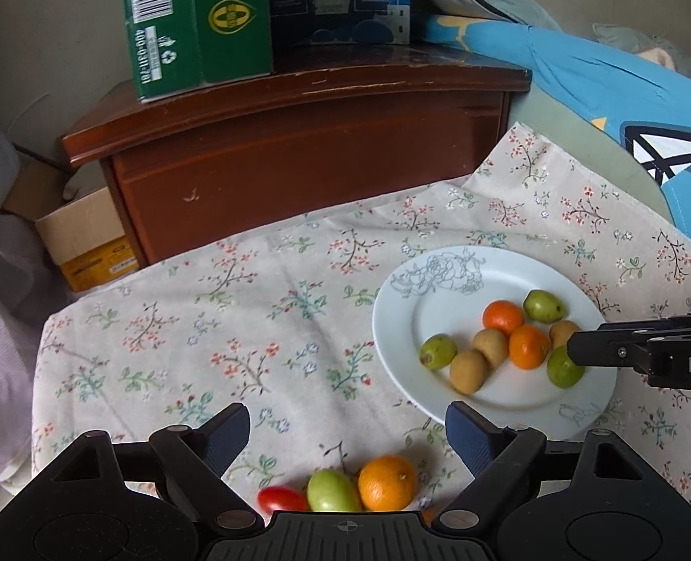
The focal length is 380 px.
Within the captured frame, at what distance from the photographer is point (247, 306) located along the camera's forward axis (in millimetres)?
317

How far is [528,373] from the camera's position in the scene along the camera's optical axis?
0.253 metres

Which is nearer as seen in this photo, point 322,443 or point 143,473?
point 143,473

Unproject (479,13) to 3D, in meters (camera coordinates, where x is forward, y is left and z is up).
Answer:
(0.419, -0.186, 0.385)

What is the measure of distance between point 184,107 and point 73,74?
48.3cm

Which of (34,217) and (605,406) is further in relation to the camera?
(34,217)

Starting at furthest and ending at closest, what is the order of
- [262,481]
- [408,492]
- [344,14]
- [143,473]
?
[344,14]
[262,481]
[408,492]
[143,473]

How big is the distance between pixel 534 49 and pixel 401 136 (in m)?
0.213

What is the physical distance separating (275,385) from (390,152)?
27.2cm

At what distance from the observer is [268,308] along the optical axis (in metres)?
0.315

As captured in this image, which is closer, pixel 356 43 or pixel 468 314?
pixel 468 314

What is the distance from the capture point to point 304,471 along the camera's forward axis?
8.38 inches

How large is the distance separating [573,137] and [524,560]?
44.0 centimetres

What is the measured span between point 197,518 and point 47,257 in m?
0.510

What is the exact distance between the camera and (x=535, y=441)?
0.088 metres

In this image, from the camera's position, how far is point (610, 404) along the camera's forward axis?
0.753 feet

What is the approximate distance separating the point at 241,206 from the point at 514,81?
1.122 ft

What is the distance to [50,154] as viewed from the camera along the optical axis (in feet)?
1.745

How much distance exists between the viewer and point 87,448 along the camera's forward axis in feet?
0.237

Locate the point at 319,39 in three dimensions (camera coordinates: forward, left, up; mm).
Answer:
(494, 40, 367)

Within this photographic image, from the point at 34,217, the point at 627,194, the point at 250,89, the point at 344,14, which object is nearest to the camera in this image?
the point at 250,89

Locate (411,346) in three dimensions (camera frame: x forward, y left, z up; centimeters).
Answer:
(27.2, -4.8, -4.8)

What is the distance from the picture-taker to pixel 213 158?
12.49 inches
